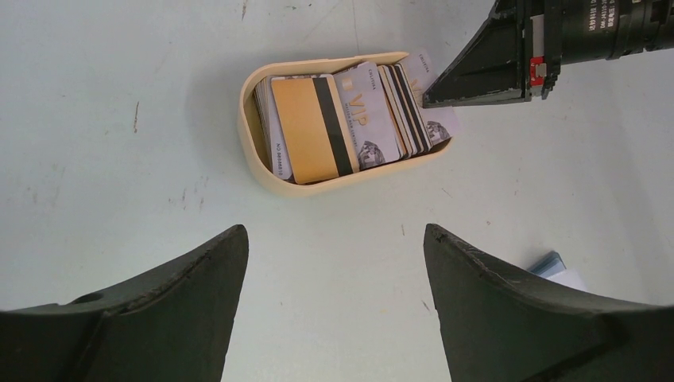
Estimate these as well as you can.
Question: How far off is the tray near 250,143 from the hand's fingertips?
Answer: roughly 12.1 centimeters

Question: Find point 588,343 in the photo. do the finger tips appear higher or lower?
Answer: higher

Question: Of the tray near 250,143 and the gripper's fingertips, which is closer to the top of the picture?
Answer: the tray near 250,143

